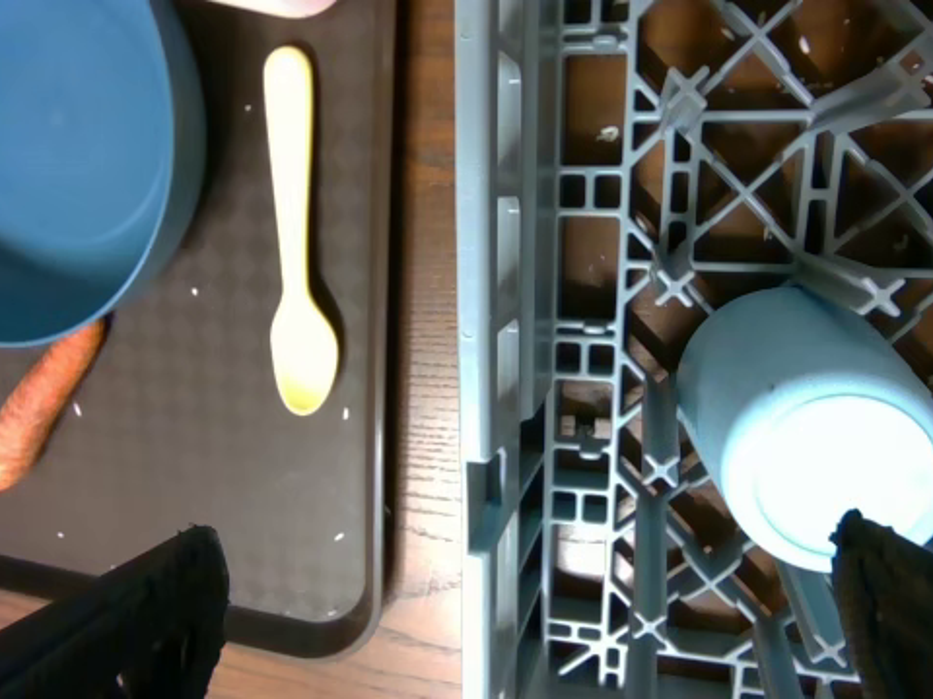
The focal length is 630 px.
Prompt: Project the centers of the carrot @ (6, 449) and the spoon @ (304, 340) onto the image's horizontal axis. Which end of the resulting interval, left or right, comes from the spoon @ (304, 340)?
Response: Right

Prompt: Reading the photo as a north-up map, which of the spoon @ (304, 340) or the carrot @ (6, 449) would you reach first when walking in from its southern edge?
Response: The carrot

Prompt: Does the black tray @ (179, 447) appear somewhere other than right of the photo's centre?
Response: Yes

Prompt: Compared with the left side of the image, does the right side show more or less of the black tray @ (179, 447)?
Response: Less

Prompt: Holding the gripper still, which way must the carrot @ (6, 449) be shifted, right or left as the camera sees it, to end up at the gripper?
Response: Right

